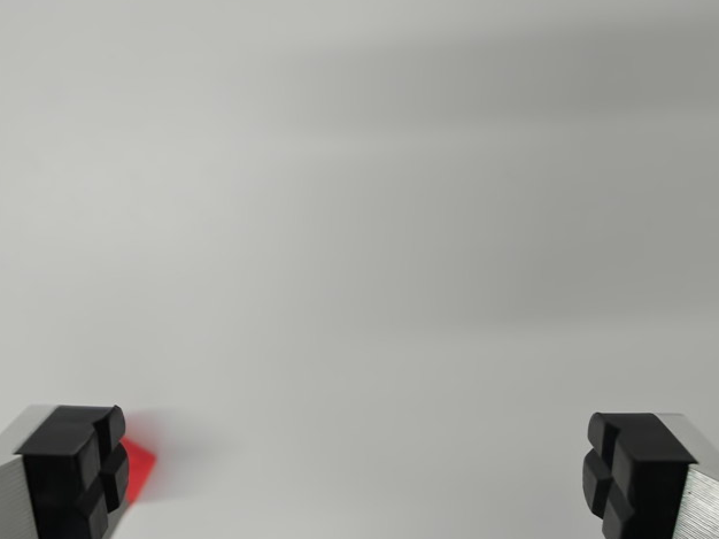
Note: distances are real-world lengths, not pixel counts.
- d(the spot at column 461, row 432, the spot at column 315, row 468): 12 centimetres
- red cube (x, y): column 140, row 471
